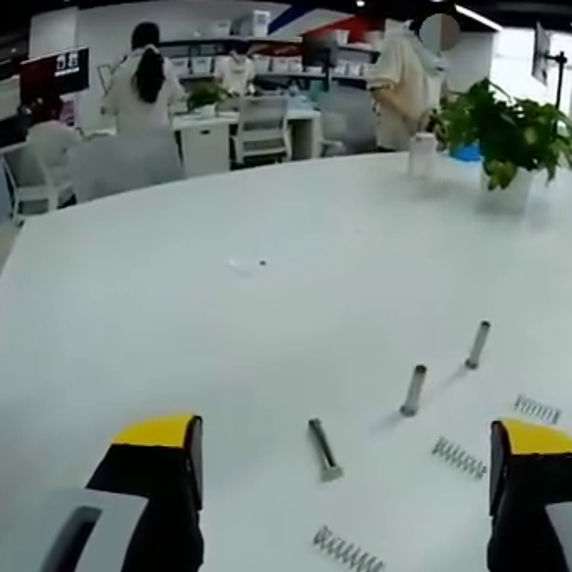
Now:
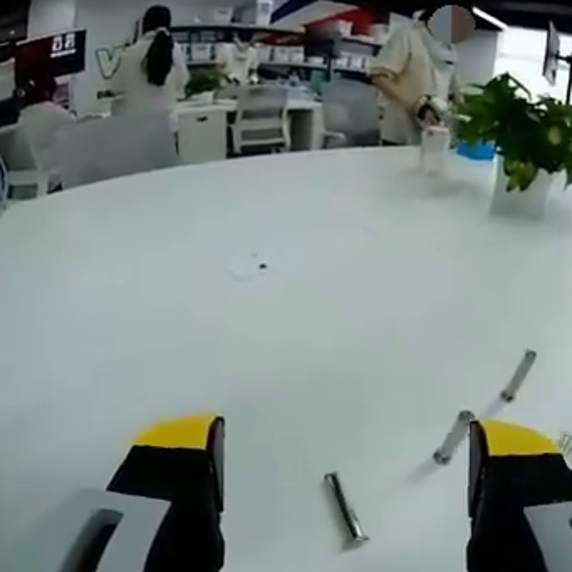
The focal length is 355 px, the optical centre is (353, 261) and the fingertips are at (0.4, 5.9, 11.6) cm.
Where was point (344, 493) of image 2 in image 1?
[324, 435]
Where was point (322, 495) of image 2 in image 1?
[307, 437]
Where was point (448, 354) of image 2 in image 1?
[421, 330]
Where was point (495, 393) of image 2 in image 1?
[460, 361]
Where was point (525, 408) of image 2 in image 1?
[488, 374]
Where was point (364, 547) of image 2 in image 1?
[340, 478]
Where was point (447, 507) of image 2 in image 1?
[411, 449]
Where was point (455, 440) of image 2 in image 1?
[416, 393]
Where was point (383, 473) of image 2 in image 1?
[358, 421]
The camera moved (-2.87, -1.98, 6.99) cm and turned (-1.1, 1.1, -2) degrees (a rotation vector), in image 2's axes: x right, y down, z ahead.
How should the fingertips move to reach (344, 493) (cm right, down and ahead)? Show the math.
In image 1: (324, 435)
Lens distortion: too large to triangulate
Estimated depth ≈ 21.3 cm
Right of the camera ≈ -0.7 cm
Down from the camera ≈ 16.5 cm
From the fingertips = (right, down, depth) − fingertips = (-0.7, 16.5, 21.3) − (0.4, 5.9, 11.6) = (-1.1, 10.6, 9.7) cm
Between the fingers? no
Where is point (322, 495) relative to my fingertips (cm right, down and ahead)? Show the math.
In image 1: (307, 437)
Lens distortion: too large to triangulate
Estimated depth ≈ 21.2 cm
Right of the camera ≈ -2.2 cm
Down from the camera ≈ 16.7 cm
From the fingertips = (right, down, depth) − fingertips = (-2.2, 16.7, 21.2) − (0.4, 5.9, 11.6) = (-2.6, 10.8, 9.6) cm
Between the fingers? no
